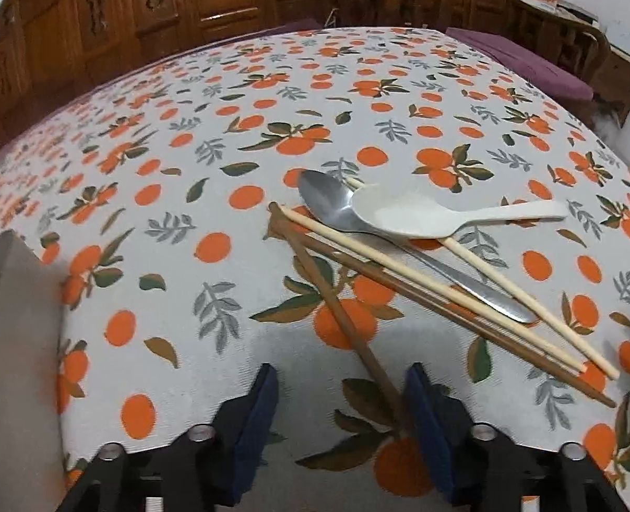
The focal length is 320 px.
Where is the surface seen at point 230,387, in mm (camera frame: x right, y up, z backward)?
(-36, -54, -124)

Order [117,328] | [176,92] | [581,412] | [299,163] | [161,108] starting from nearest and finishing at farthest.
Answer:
[581,412], [117,328], [299,163], [161,108], [176,92]

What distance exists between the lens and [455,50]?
0.397m

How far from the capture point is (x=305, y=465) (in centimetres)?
10.3

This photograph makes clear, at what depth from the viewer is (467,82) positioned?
305mm

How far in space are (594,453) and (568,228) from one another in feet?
0.473

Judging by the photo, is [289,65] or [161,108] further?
[289,65]

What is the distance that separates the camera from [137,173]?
8.92 inches

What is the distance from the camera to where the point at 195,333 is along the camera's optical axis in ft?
0.459

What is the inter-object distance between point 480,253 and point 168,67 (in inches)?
20.27

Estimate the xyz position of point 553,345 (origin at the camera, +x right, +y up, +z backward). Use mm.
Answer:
(116, -41, -120)

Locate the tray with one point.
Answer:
(4,333)

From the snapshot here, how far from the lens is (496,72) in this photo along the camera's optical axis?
1.124 feet

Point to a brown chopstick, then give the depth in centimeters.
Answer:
(344,321), 13.9 centimeters

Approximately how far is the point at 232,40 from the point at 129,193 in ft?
3.072

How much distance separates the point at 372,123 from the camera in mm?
238

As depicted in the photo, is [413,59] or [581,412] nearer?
[581,412]

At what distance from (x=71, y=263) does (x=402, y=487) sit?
0.766 ft

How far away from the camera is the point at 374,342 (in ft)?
0.432
